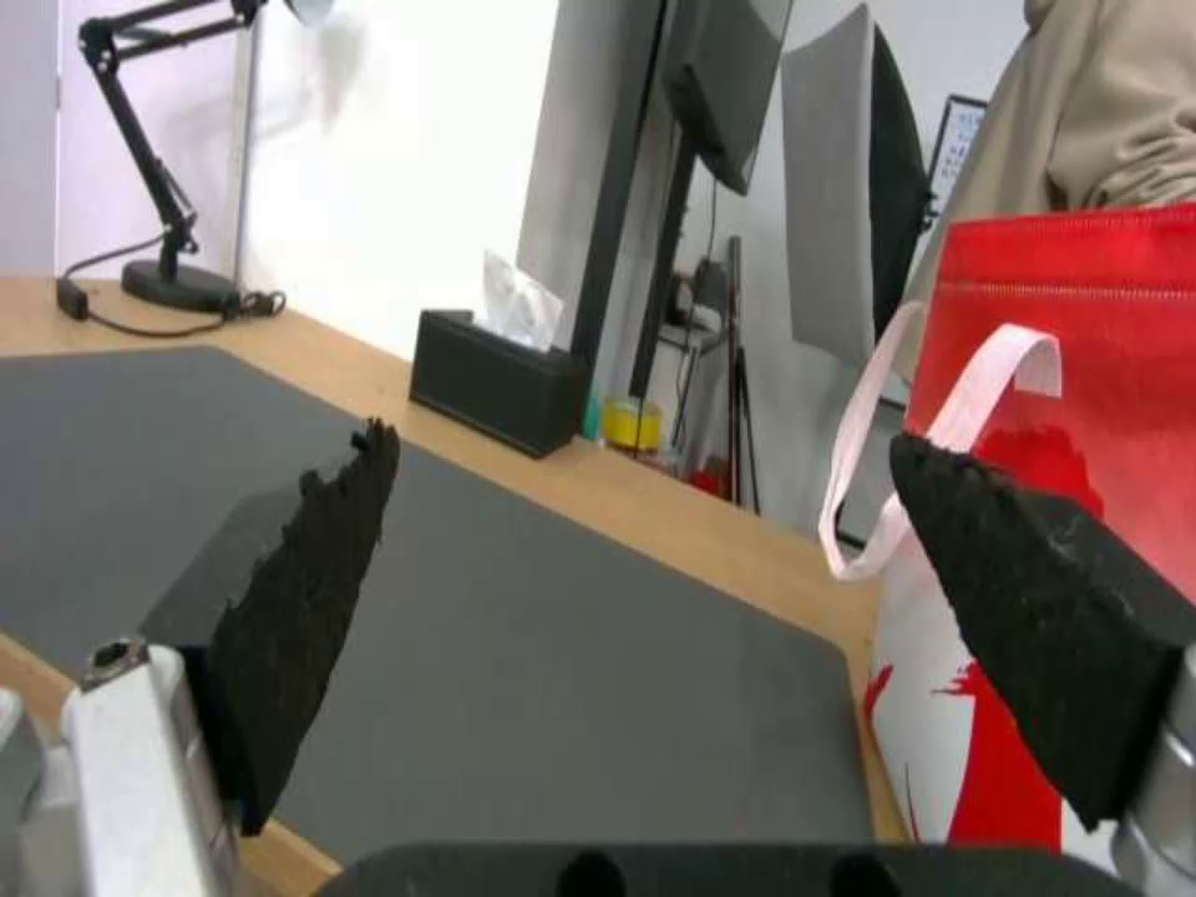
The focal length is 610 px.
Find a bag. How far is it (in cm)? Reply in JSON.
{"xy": [1057, 369], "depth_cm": 25.6}
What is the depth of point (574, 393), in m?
0.830
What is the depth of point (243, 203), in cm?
106.3
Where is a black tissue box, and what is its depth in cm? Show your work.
Pixel: (508, 390)
Edge pixels: (416, 349), (580, 417)
Apparent size = sqrt((580 - 416)**2 + (417 - 349)**2) = 178 px
Real size ~ 23.0 cm
Depth = focal length * real size / apparent size = 610 * 23.0 / 178 = 78.8 cm
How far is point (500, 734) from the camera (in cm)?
36.2
